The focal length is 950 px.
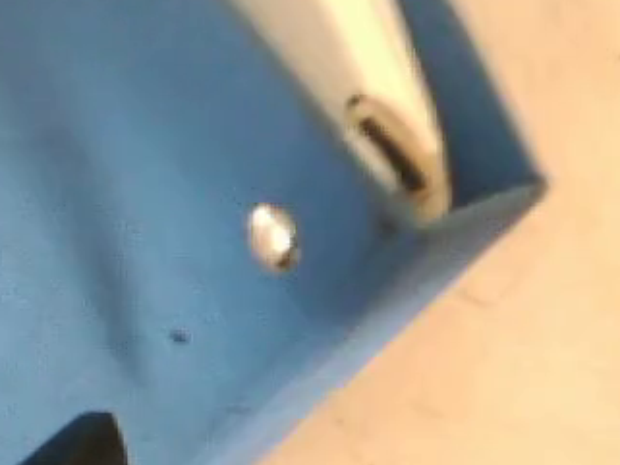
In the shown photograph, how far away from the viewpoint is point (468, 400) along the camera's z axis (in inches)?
6.93

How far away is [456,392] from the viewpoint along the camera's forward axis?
0.18 m

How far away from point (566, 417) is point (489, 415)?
0.01 m

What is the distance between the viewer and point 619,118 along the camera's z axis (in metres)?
0.16

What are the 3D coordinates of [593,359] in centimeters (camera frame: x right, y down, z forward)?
(4.9, 2.2, 16.2)

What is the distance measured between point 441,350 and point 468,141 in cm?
4.0

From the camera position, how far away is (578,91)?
170 millimetres

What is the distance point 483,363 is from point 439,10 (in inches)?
2.81

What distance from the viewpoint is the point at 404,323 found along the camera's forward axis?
18.2cm

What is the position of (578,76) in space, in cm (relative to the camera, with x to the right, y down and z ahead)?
(4.9, -2.8, 17.0)

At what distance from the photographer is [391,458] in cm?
18.5

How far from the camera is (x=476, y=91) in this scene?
0.600ft

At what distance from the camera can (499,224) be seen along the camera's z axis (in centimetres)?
17.1

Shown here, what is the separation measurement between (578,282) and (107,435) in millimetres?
90

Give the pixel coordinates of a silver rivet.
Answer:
[273,236]
